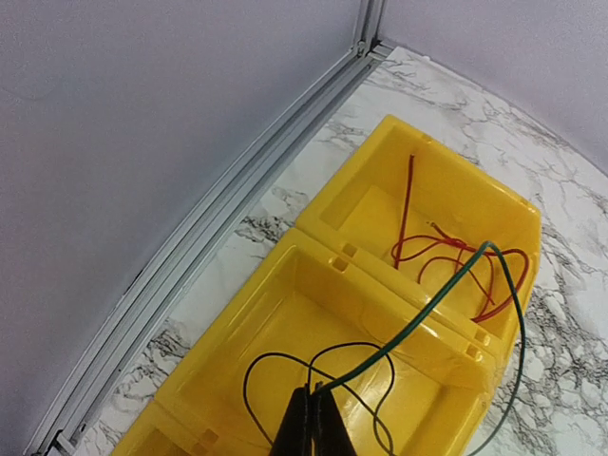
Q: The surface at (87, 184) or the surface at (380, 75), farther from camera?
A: surface at (380, 75)
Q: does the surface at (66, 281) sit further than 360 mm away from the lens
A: no
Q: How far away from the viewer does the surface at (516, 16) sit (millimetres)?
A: 295
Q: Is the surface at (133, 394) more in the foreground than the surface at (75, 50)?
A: no
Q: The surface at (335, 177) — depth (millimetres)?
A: 197
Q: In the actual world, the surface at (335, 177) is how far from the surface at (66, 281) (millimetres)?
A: 213
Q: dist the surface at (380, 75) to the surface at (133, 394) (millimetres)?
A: 428
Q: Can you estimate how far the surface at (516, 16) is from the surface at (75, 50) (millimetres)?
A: 475
